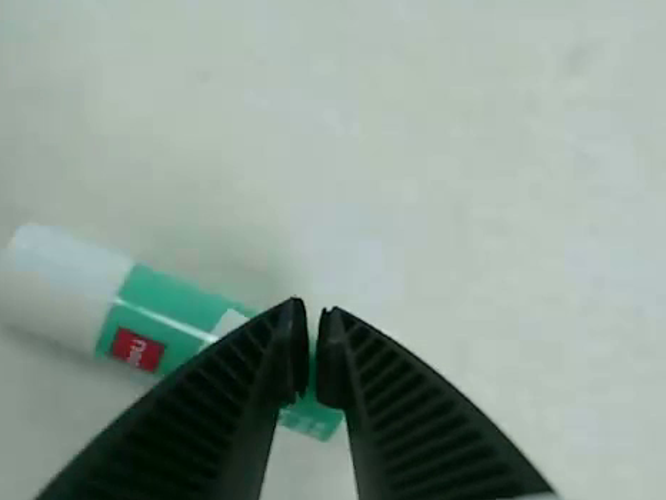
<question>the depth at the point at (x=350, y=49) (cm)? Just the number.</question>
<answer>15.2</answer>
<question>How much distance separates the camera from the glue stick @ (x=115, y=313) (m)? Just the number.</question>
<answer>0.138</answer>
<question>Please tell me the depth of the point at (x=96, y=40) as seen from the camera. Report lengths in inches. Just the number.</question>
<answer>5.8</answer>
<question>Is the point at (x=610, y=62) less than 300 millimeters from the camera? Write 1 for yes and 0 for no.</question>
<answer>1</answer>
